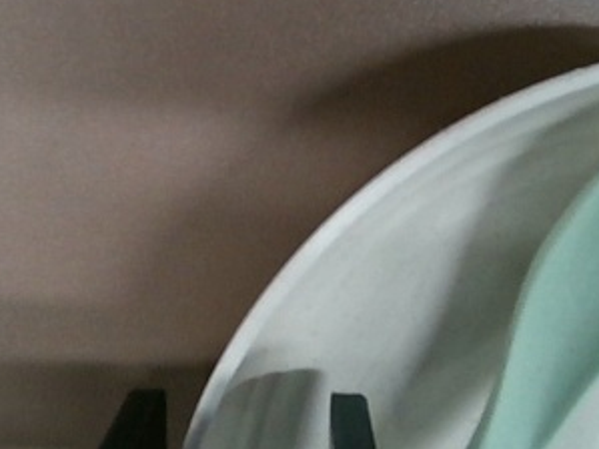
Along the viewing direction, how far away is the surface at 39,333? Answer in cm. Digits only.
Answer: 15
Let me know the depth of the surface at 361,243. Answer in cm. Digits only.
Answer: 16
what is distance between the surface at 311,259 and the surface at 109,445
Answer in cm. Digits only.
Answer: 5
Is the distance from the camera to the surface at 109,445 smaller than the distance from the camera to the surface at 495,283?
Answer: Yes
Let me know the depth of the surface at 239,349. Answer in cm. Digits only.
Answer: 14
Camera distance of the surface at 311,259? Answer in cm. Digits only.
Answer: 14
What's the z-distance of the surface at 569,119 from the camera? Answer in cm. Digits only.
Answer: 15
